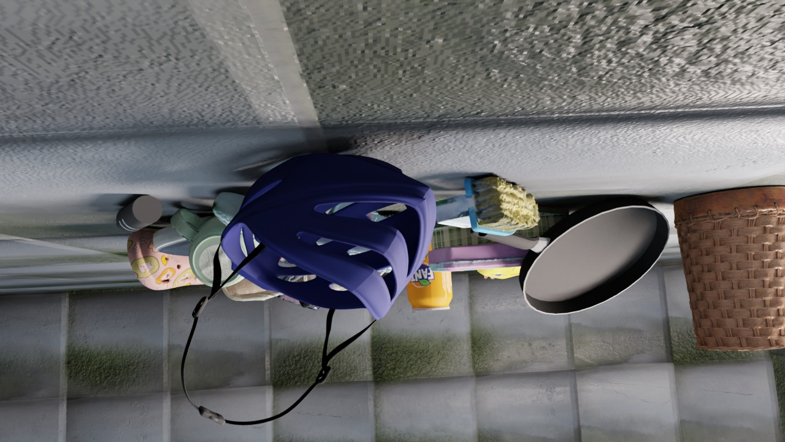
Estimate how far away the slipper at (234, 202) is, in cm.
62.5
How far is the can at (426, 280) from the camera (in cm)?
100.1
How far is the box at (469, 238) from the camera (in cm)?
87.6
